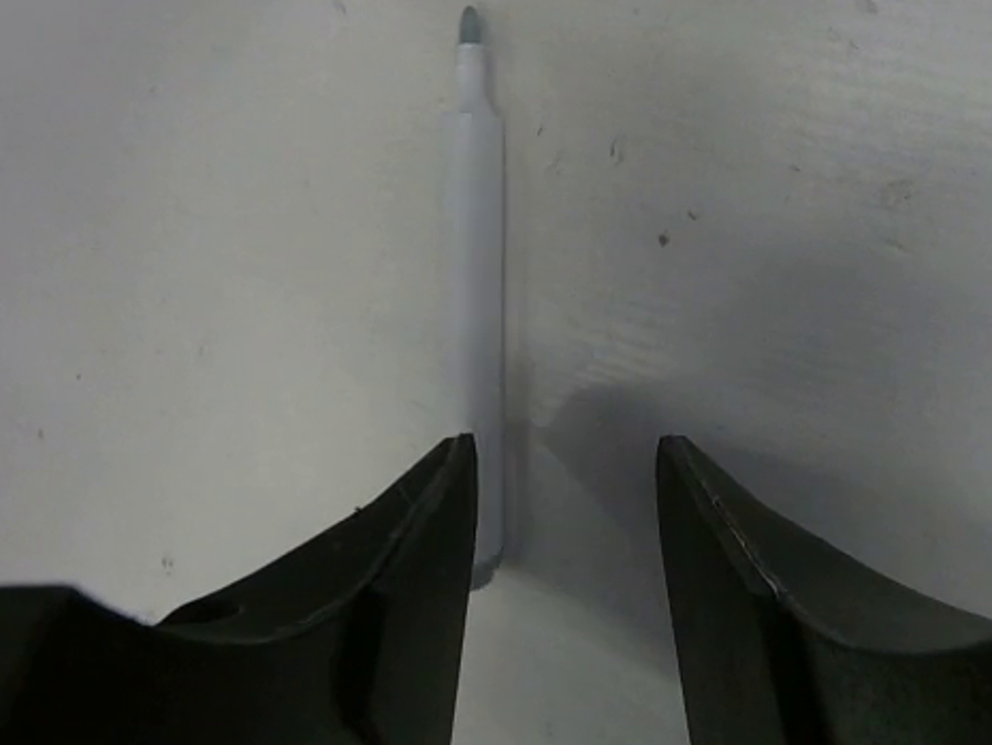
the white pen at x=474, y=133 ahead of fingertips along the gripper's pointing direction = 5.1 centimetres
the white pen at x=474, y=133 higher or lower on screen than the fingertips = higher
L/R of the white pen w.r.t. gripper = left
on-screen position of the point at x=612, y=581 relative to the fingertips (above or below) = below
